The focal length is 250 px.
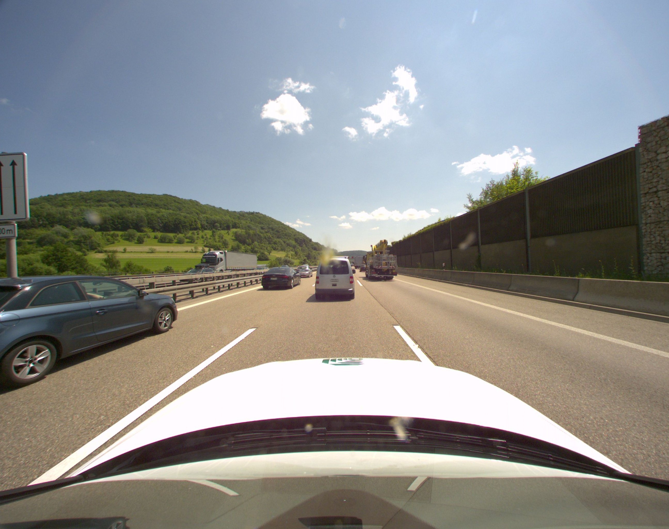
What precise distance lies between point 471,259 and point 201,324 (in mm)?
19857

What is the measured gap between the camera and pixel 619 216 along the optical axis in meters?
9.47

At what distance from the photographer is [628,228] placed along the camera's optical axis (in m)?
9.21

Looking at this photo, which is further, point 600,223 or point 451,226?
point 451,226

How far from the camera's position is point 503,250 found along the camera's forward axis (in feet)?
52.6

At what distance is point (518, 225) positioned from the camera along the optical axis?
1454 cm

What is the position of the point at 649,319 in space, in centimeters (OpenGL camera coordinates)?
(790, -143, -637)

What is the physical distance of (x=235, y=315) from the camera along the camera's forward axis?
25.5 feet

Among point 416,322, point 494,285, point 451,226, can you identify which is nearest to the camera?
point 416,322

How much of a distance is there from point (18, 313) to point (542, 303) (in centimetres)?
1303

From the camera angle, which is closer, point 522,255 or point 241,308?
point 241,308

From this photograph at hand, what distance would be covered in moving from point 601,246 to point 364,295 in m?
9.82

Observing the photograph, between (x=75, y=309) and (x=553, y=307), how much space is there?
39.6 feet

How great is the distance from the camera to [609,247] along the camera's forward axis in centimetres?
986

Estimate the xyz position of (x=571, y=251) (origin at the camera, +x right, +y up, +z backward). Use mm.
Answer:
(10588, 494, -11425)

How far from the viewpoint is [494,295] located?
37.4ft

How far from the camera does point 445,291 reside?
13477 millimetres

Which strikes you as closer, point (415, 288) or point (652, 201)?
point (652, 201)

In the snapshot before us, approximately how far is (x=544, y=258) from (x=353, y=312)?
1145cm

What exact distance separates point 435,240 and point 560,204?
16.7m

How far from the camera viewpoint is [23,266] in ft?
158

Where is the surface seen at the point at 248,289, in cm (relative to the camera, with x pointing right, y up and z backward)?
(-568, -166, -1572)

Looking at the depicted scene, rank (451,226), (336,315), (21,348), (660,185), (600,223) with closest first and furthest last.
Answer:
(21,348) → (336,315) → (660,185) → (600,223) → (451,226)
